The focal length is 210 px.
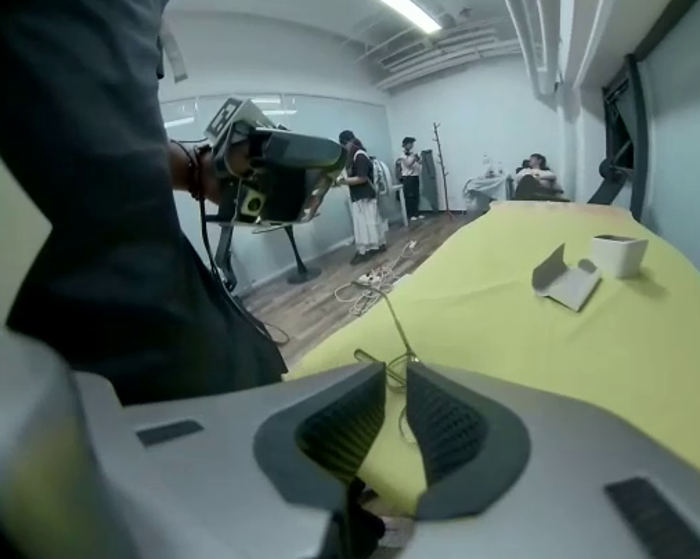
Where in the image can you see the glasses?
[408,350]

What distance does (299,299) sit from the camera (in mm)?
2043

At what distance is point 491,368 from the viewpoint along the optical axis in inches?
8.82

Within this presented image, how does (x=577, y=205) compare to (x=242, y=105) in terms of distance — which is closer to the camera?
(x=242, y=105)

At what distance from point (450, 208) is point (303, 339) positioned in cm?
327.5

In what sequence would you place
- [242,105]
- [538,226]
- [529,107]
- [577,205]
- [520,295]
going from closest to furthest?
[242,105], [520,295], [538,226], [577,205], [529,107]

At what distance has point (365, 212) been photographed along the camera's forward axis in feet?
7.75

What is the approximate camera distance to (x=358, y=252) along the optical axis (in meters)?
2.66

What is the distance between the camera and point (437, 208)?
3475 millimetres

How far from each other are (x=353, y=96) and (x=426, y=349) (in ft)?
13.09

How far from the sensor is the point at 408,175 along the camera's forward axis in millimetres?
3290

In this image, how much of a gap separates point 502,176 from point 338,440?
355.5cm

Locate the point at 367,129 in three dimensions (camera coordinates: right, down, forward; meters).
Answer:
(0.213, -2.639, 3.107)

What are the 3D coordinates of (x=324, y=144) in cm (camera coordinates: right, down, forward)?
(-2.9, -12.6, 17.5)

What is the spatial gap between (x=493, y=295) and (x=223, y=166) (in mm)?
465

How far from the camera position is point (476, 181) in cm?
259.3

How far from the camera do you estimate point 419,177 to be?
10.742 feet

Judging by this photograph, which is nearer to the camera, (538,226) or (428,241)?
(538,226)
